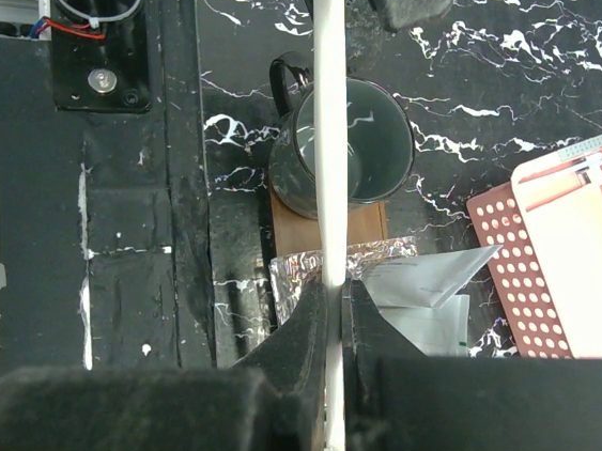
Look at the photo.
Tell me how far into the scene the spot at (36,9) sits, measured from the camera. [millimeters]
416
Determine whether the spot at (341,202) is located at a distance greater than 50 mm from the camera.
yes
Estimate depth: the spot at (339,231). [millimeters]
132
